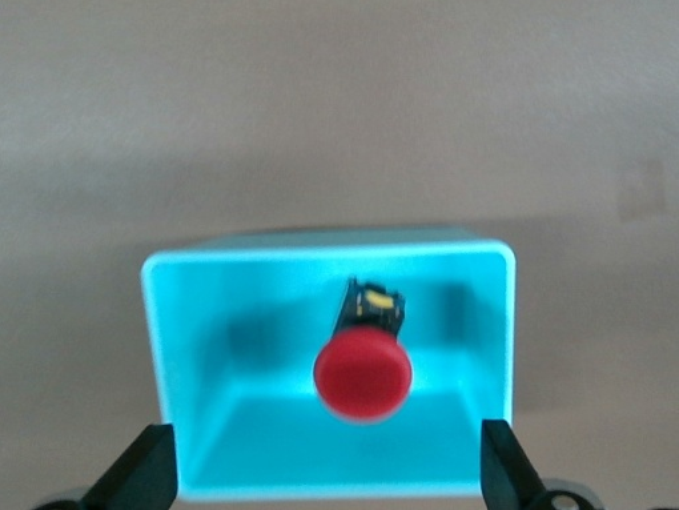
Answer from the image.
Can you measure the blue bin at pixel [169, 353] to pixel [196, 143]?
10.6 centimeters.
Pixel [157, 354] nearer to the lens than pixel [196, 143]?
Yes.
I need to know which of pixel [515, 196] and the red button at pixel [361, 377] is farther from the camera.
Pixel [515, 196].
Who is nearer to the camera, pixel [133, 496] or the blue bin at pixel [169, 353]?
Pixel [133, 496].
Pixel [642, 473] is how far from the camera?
29.2 centimeters.
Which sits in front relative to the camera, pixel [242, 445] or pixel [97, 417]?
Pixel [242, 445].
